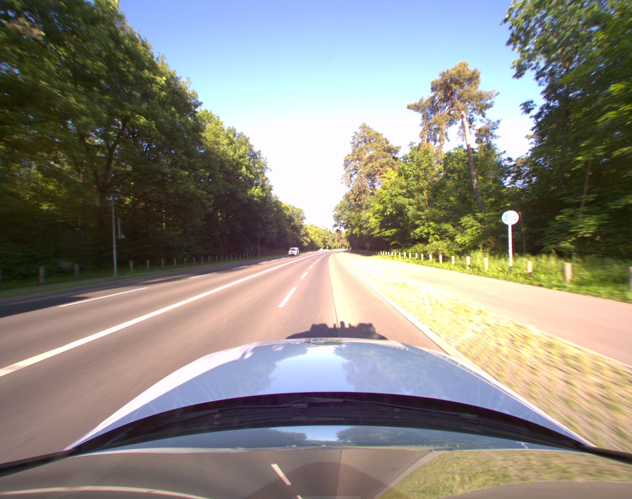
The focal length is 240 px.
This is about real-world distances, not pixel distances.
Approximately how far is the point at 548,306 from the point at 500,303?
36.1 inches

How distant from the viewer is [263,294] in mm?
7971

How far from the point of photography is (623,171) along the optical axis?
896cm

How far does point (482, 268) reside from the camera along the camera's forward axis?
39.7 feet

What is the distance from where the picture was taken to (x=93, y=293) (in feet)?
26.9

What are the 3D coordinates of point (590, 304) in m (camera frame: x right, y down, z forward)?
(6.59, 1.37, 5.77)

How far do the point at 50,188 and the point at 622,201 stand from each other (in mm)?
46221

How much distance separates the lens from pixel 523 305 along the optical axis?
5.82 m

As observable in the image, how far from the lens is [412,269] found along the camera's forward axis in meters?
15.7

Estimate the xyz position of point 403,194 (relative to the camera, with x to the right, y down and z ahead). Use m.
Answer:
(9.09, -5.76, 25.75)

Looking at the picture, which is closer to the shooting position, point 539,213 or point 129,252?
point 539,213

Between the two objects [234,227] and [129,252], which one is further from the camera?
[234,227]

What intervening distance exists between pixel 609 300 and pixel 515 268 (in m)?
5.04

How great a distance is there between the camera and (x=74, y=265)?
1618 cm

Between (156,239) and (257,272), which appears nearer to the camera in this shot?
(257,272)

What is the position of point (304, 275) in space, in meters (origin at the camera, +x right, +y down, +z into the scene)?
(-0.87, 1.51, 12.97)

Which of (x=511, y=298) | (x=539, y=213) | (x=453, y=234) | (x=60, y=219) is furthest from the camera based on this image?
(x=60, y=219)

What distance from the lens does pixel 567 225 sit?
1072cm

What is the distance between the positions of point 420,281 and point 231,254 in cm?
3667

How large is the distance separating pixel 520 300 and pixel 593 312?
4.48ft

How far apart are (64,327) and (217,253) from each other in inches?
1220

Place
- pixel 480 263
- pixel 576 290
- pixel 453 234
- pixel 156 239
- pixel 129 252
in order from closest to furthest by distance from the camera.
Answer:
1. pixel 576 290
2. pixel 480 263
3. pixel 453 234
4. pixel 129 252
5. pixel 156 239

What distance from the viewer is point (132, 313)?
5.71m
